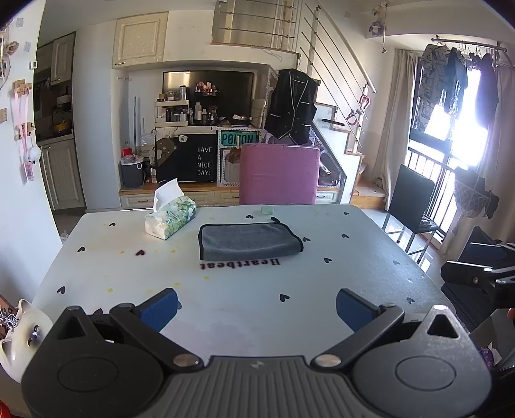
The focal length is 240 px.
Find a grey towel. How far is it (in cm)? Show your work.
Location: (249, 241)
Edge pixels: (199, 245), (295, 235)
Apparent span = √((295 - 199)² + (245 - 235)²) = 97 px
Actual span ≈ 29.3 cm
Depth = focal length · actual span / apparent span = 240 · 29.3 / 97 = 72.5 cm
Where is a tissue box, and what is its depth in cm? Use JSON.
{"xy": [171, 219], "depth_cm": 69.2}
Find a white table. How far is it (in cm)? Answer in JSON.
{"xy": [225, 289], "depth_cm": 55.8}
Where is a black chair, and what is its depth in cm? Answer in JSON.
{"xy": [414, 206], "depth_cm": 161.7}
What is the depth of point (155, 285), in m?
0.538
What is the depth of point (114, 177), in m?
1.984
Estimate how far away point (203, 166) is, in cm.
221.6
